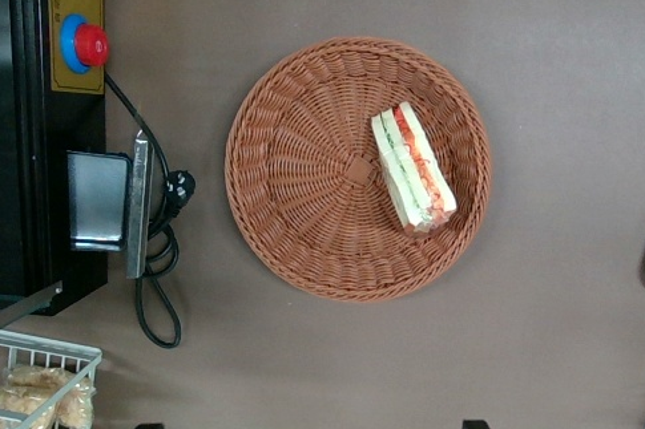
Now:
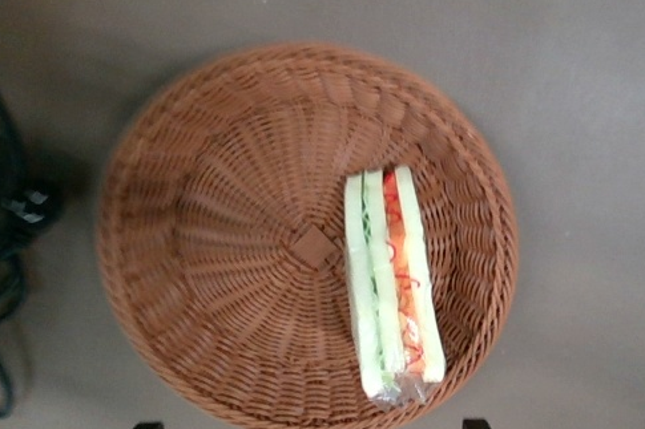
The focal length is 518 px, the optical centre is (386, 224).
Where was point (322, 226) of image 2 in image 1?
[362, 154]
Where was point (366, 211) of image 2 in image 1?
[387, 132]
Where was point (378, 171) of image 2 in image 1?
[389, 109]
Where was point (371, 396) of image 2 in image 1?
[416, 225]
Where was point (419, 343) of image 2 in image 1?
[437, 190]
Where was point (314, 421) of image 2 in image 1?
[385, 285]
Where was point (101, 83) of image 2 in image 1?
[205, 99]
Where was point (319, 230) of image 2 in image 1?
[361, 157]
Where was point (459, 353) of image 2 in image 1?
[467, 215]
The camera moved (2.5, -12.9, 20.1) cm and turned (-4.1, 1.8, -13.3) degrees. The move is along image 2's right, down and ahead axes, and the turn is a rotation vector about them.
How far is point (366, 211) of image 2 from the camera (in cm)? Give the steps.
Match in image 1: (387, 132)
Lens distortion: small
Without the rotation = (387, 132) rotated by (4.1, -1.8, 13.3) degrees = (397, 94)
Parallax in y = 94 − 211 = -117 px
Pixels from centre = 94 − 224 = -130 px
Depth = (focal length × move down − pixels from centre × move ahead) ÷ parallax = (518 × (-12.9) − (-130) × 20.1) ÷ (-117) = (-6682.2 − (-2613)) ÷ (-117) = -4069.2 ÷ (-117) = 34.8 cm
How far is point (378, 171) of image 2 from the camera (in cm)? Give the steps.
Match in image 1: (389, 109)
Lens distortion: small
Without the rotation = (389, 109) rotated by (4.1, -1.8, 13.3) degrees = (404, 72)
Parallax in y = 72 − 171 = -99 px
Pixels from centre = 72 − 224 = -152 px
Depth = (focal length × move down − pixels from centre × move ahead) ÷ parallax = (518 × (-12.9) − (-152) × 20.1) ÷ (-99) = (-6682.2 − (-3055.2)) ÷ (-99) = -3627 ÷ (-99) = 36.6 cm
